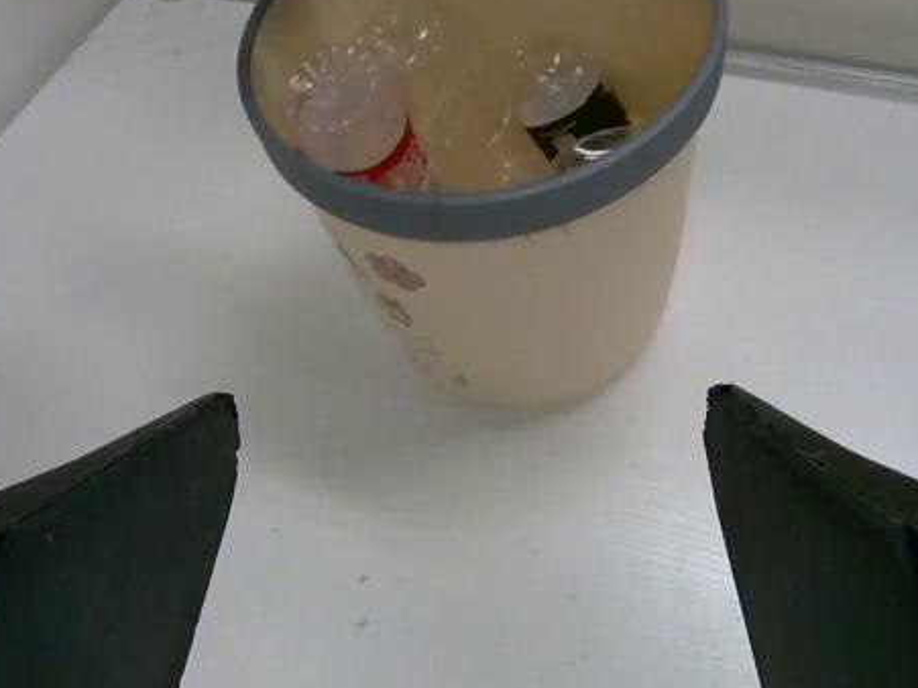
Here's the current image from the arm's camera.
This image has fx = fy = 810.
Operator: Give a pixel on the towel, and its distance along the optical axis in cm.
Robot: I don't see the towel anywhere in the frame.
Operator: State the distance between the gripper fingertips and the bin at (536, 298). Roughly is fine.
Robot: 25 centimetres
